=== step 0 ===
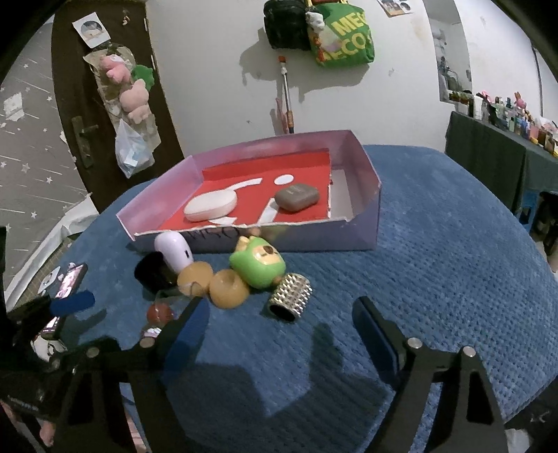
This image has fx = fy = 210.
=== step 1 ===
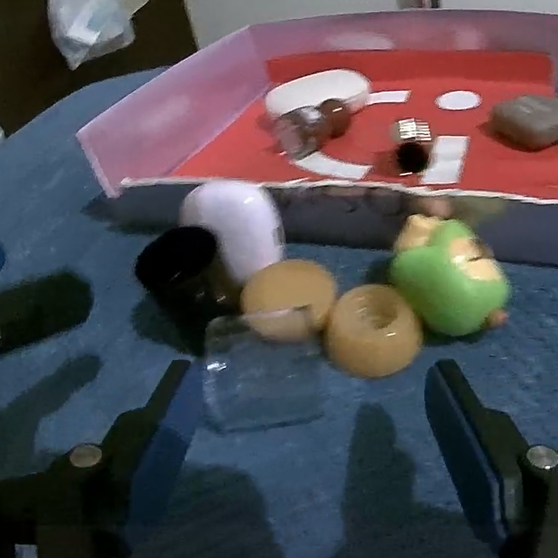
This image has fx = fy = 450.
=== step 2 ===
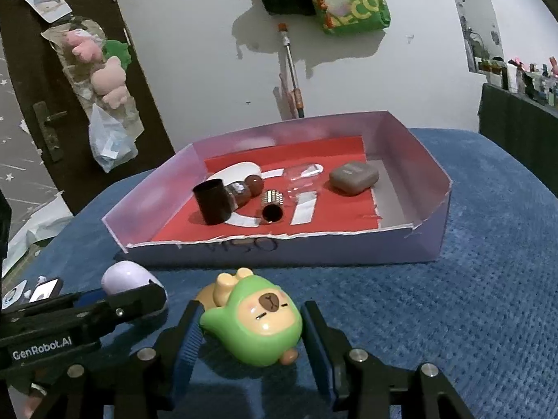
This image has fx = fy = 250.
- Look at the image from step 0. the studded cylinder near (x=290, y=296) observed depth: 147 mm
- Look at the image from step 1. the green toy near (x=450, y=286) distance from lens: 149 mm
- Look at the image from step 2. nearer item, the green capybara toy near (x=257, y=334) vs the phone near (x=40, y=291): The green capybara toy
